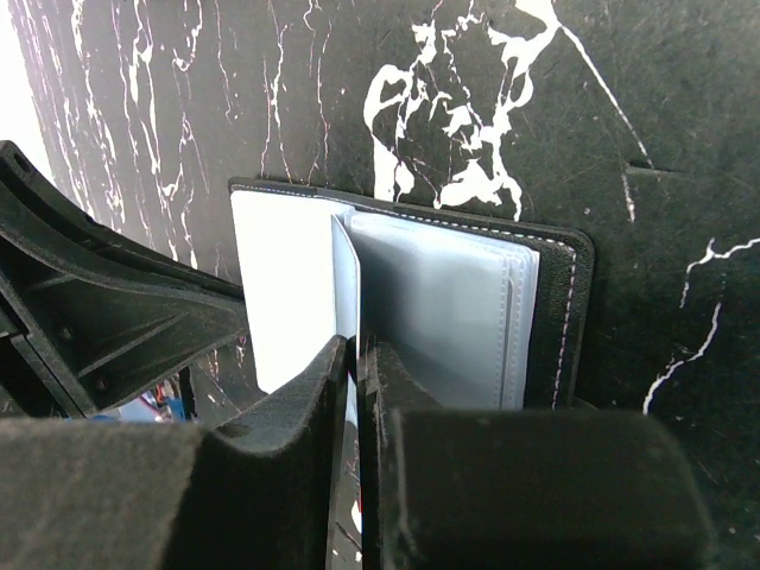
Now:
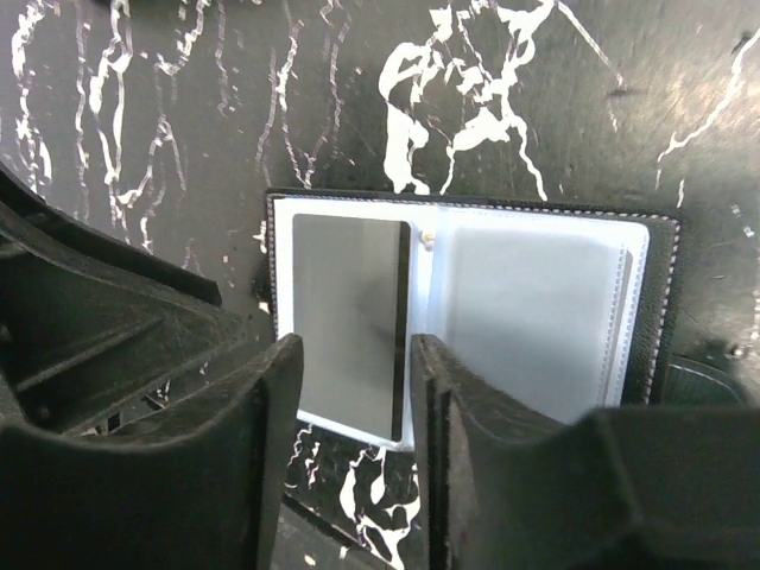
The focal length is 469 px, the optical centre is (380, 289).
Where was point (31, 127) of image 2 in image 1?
[96, 108]
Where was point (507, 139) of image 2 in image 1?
[498, 202]
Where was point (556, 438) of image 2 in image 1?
on the gripper
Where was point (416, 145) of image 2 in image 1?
[402, 190]
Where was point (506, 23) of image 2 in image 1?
[499, 46]
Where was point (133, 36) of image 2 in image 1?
[151, 26]
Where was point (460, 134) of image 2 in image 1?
[447, 188]
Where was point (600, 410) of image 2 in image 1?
on the gripper
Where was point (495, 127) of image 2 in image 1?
[486, 186]
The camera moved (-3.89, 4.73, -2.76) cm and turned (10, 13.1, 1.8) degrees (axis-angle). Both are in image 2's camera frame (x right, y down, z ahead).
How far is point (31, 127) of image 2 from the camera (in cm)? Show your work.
Match in image 1: (96, 108)
Lens distortion: small
Corrected for the turn = (96, 108) rotated by (-10, -13.1, -1.8) degrees = (-60, 184)
Parallax in x = -60 - 31 = -91 px
Pixels from centre = -60 - 380 = -440 px
Depth = (focal length * move right - pixels from centre * move ahead) / parallax = (469 * (-3.89) - (-440) * (-2.76)) / (-91) = (-1824.41 - 1214.4) / (-91) = -3038.81 / (-91) = 33.4 cm
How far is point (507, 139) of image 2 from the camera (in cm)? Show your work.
Match in image 1: (498, 202)
Lens distortion: small
Corrected for the turn = (498, 202) rotated by (-10, -13.1, -1.8) degrees = (386, 285)
Parallax in y = 285 - 139 = 146 px
Pixels from centre = 285 - 289 = -4 px
Depth = (focal length * move down - pixels from centre * move ahead) / parallax = (469 * 4.73 - (-4) * (-2.76)) / 146 = (2218.37 - 11.04) / 146 = 2207.33 / 146 = 15.1 cm
